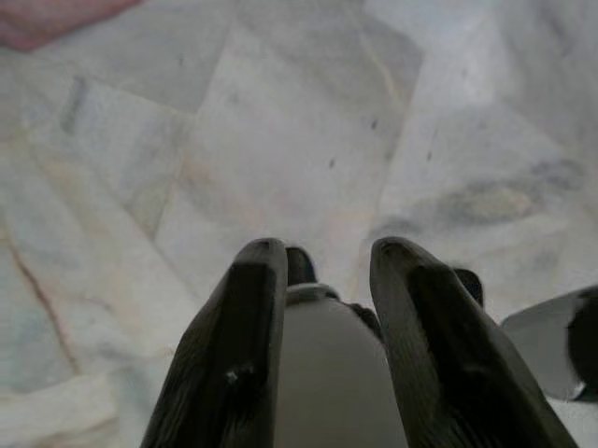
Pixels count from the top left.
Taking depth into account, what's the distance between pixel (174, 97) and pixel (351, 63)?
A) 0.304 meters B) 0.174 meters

A)

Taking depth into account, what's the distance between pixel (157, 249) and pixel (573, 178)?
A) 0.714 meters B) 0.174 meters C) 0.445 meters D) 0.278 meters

A)

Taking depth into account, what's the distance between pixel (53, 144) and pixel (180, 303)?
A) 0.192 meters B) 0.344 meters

B)

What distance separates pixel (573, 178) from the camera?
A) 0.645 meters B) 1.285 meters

A)

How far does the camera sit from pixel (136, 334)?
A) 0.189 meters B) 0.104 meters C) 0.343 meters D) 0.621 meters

D)

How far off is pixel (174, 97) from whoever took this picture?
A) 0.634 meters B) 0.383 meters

A)

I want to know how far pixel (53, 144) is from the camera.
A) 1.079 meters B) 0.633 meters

B)

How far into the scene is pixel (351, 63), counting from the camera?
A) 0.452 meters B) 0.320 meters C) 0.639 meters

C)

